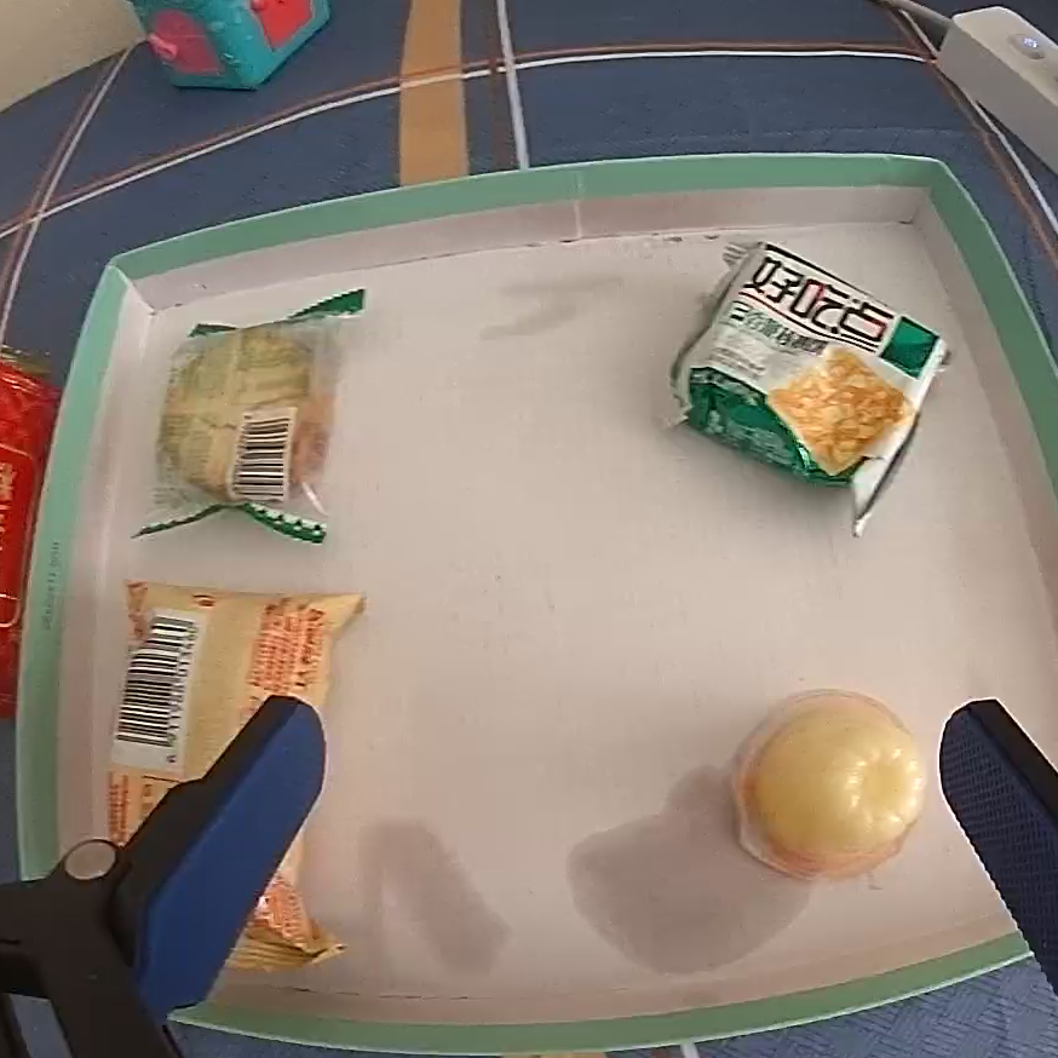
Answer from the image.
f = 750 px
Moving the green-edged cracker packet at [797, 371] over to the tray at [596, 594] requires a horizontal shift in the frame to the left.
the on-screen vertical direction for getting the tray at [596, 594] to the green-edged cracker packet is up
